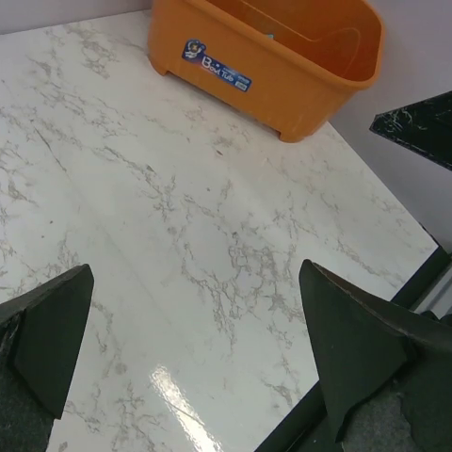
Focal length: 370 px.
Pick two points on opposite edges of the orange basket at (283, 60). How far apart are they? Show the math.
True span ≈ 35.9 cm
Opposite edges: (157, 71), (378, 71)
Apparent span = 378 − 157 = 221 px
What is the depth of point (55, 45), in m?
0.608
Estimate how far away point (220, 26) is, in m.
0.524
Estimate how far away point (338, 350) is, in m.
0.109
